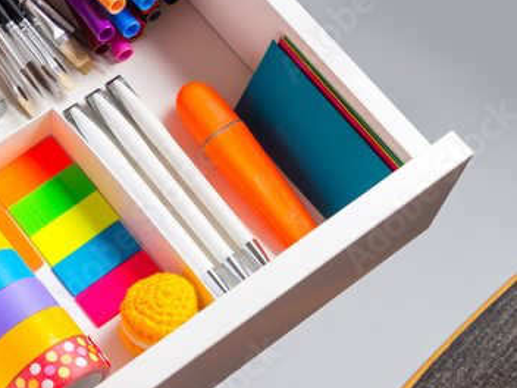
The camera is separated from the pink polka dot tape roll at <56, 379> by 79.7cm.
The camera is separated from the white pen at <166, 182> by 87.3cm.
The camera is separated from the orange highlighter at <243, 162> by 87.7cm.
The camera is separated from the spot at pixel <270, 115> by 89.3cm.
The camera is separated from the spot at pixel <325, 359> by 105.4cm.
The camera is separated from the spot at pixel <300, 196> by 90.4cm.
